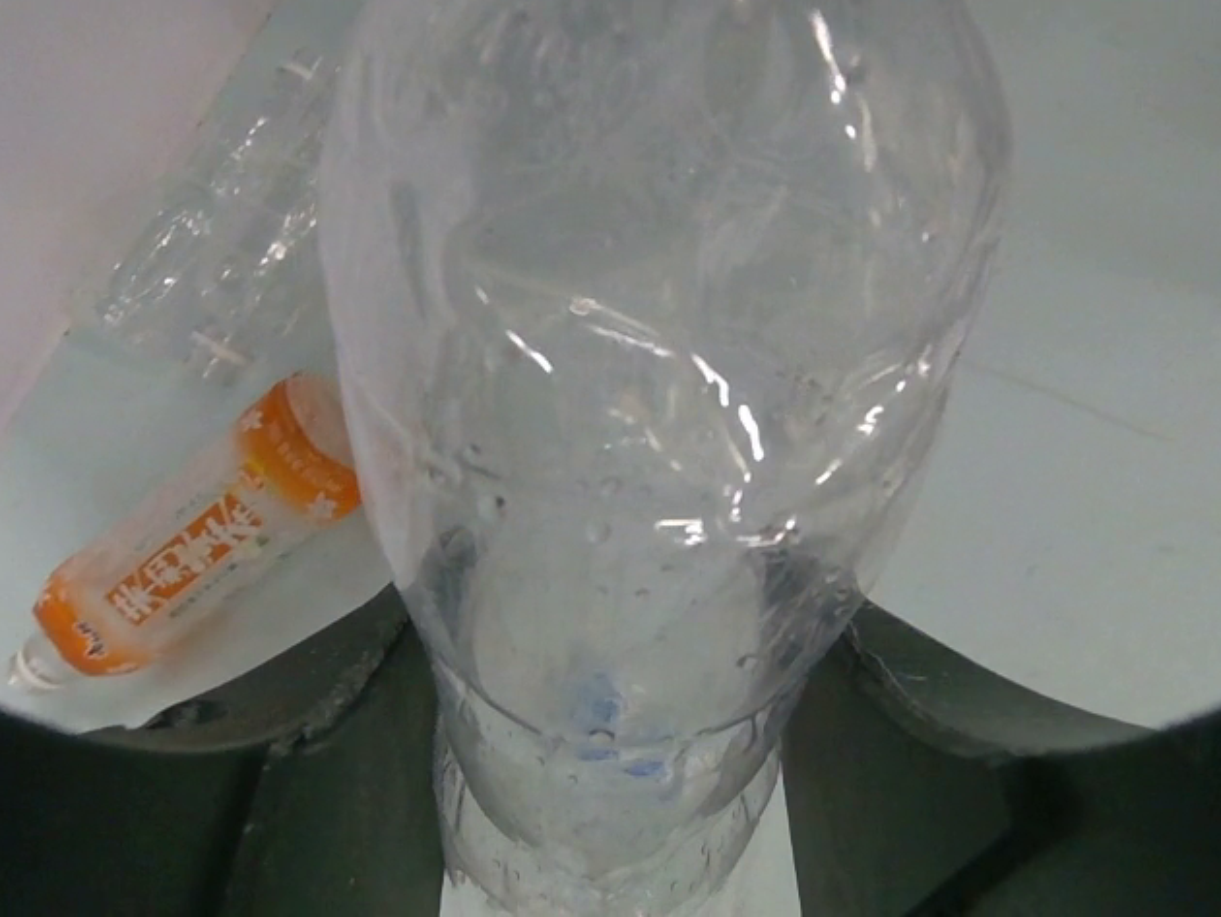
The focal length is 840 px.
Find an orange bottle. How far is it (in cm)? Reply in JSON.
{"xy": [262, 489], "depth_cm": 36.5}
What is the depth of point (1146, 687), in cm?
26.8
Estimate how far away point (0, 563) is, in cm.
50.7
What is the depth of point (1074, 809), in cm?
4.7
